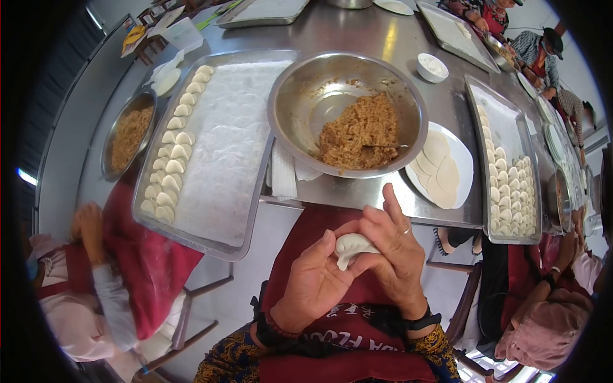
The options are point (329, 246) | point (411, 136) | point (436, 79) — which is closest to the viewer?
point (329, 246)

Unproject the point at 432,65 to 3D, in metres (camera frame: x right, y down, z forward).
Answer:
(0.321, -0.355, 0.387)

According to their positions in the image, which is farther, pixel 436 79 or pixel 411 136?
pixel 436 79

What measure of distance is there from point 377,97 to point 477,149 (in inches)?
12.23

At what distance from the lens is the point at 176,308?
0.440 meters

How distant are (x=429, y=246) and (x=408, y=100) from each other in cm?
88.3

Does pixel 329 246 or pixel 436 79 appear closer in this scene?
pixel 329 246

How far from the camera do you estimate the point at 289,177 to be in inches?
13.53

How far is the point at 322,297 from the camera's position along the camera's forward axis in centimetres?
22.5

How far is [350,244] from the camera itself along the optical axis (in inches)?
8.53

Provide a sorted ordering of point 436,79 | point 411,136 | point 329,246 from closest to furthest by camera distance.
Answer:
point 329,246 → point 411,136 → point 436,79

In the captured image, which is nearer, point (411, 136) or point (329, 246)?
point (329, 246)

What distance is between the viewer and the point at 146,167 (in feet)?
1.160

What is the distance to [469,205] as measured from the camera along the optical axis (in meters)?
0.350

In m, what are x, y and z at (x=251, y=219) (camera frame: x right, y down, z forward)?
(-0.104, 0.042, 0.301)

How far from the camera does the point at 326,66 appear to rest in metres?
0.354

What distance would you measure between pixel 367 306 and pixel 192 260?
20.55 inches

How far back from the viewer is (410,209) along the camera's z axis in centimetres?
39.4

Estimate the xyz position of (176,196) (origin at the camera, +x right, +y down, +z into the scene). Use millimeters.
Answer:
(-307, 8, 351)

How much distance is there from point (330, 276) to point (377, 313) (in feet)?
0.381

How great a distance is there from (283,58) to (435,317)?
629 mm

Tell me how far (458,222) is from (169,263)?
0.706 metres

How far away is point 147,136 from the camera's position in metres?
0.339
